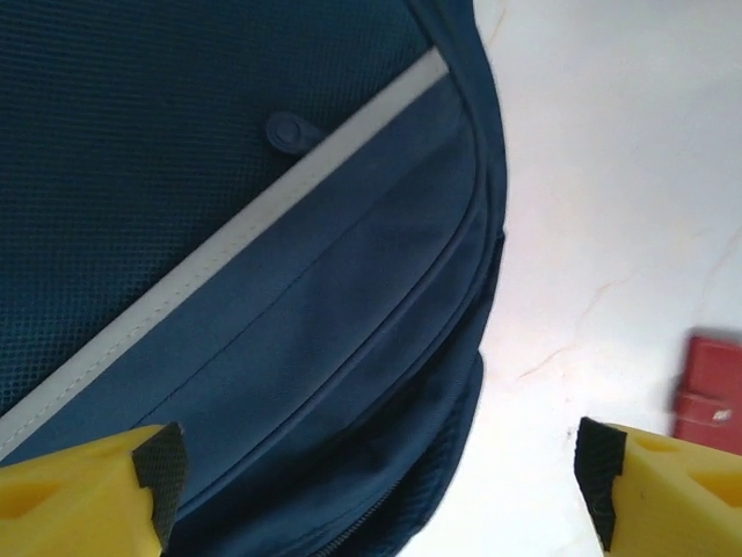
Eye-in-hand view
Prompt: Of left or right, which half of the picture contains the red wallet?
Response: Right

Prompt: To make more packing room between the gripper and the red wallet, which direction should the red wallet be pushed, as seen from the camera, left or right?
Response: Right

